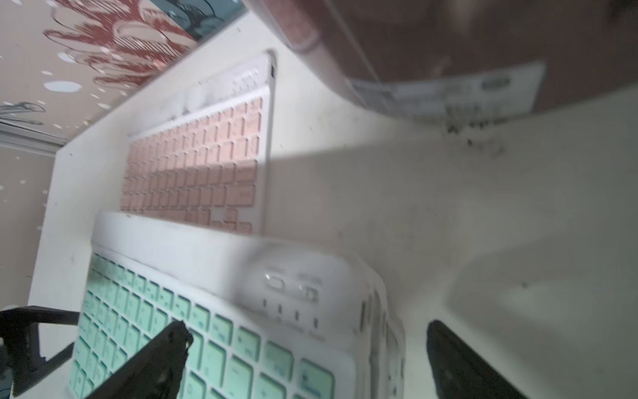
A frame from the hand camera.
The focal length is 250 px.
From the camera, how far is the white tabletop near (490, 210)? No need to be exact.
11 cm
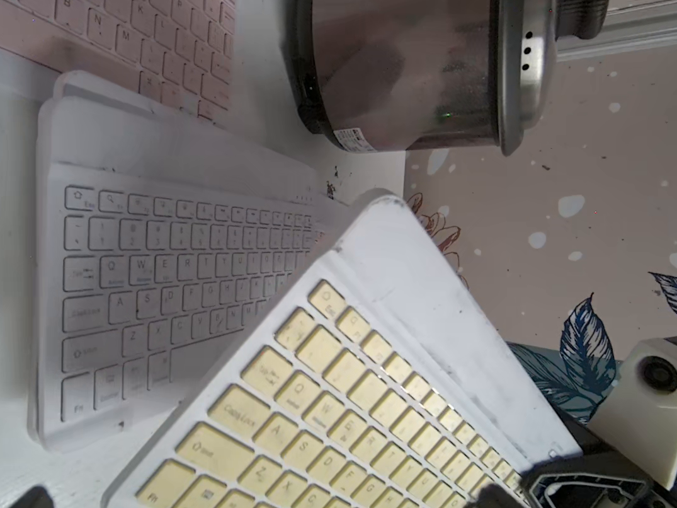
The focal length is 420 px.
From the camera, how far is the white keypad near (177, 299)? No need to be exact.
24 cm
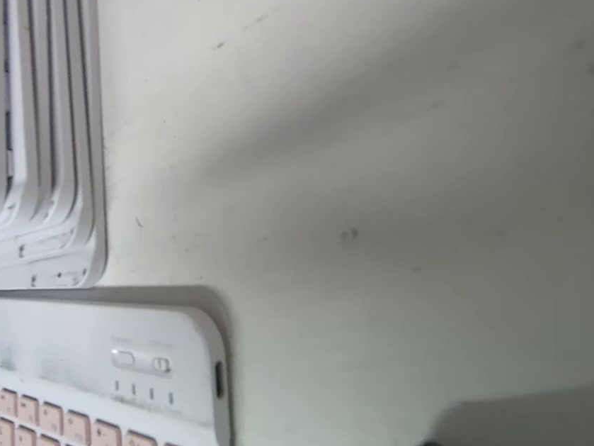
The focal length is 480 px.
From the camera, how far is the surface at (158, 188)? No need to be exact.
15 cm
